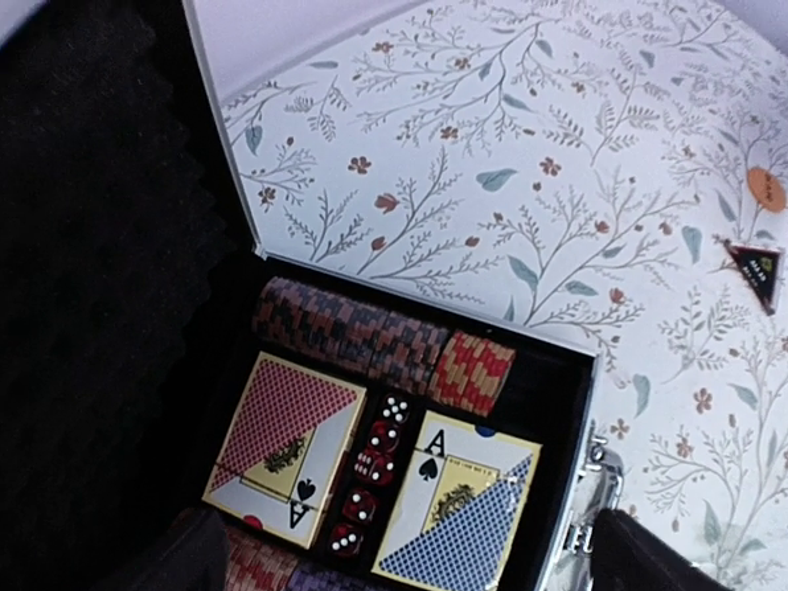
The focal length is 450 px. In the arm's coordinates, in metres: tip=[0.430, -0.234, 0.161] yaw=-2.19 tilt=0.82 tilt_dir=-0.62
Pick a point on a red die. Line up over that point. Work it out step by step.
Red die: pixel (347, 538)
Where the gripper would land: (408, 507)
Error right in the picture: about -0.032 m
Error up in the picture: about -0.017 m
Picture right, in the arm's axes = (cos(yaw), sin(yaw)) = (cos(-2.19), sin(-2.19)) = (-0.580, -0.814)
Picture up, in the arm's axes = (-sin(yaw), cos(yaw)) = (0.814, -0.580)
Move = error right * picture right + error up * picture up = -0.032 * (-0.580, -0.814) + (-0.017) * (0.814, -0.580) = (0.005, 0.036) m
Target = tip + move = (0.430, -0.234) + (0.005, 0.036) = (0.435, -0.198) m
Distance to move = sqrt(0.005^2 + 0.036^2) = 0.036 m
Lined up before moving (within 0.02 m)? 0.036 >= 0.02, so no
